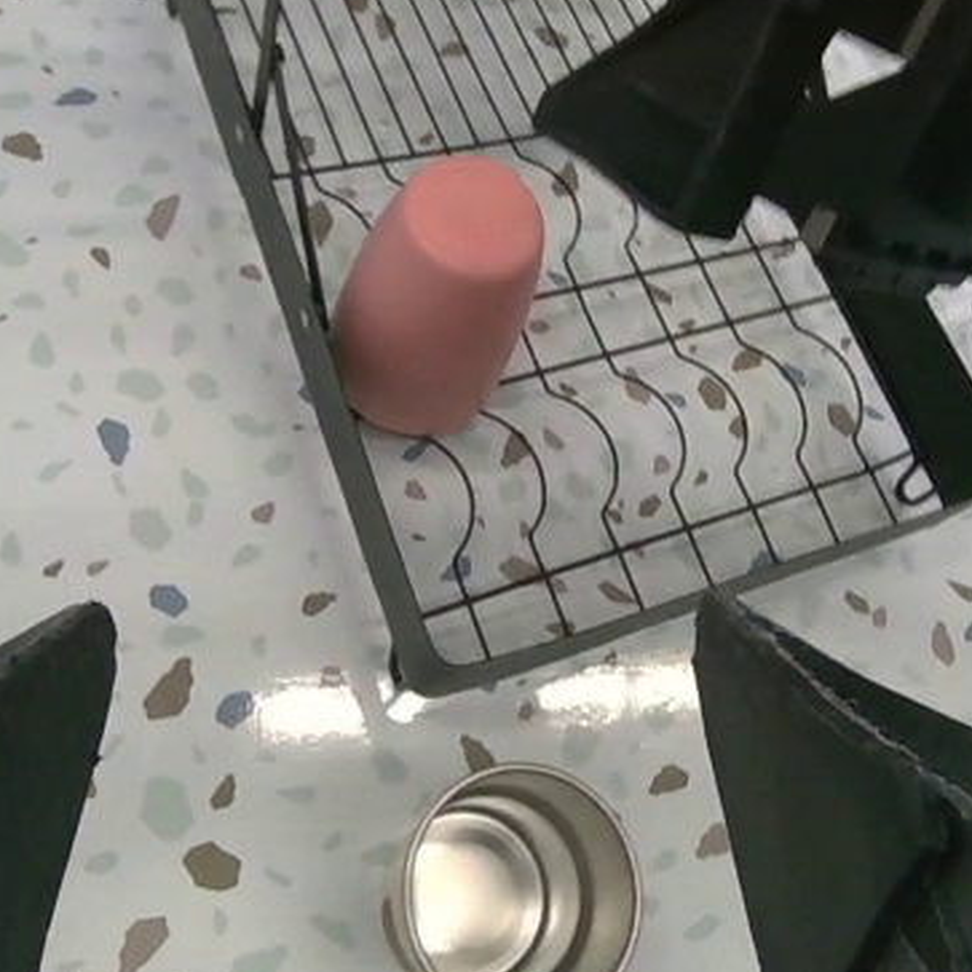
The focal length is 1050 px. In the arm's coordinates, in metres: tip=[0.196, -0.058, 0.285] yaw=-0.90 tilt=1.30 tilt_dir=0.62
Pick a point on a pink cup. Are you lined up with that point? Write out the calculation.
Pink cup: pixel (432, 311)
Where the gripper would land if lowered straight down: (273, 826)
Error right in the picture ≈ 0.035 m
Error up in the picture ≈ 0.163 m
Picture right, in the arm's axes = (cos(yaw), sin(yaw)) = (cos(-0.90), sin(-0.90)) = (0.622, -0.783)
Picture up, in the arm's axes = (-sin(yaw), cos(yaw)) = (0.783, 0.622)
Move = error right · picture right + error up · picture up = 0.035 · (0.622, -0.783) + 0.163 · (0.783, 0.622) = (0.149, 0.074) m
Target = tip + move = (0.196, -0.058) + (0.149, 0.074) = (0.345, 0.016) m
Distance to move = √(0.149² + 0.074²) = 0.166 m
Lined up (within 0.02 m)? 0.166 ≥ 0.02, so no
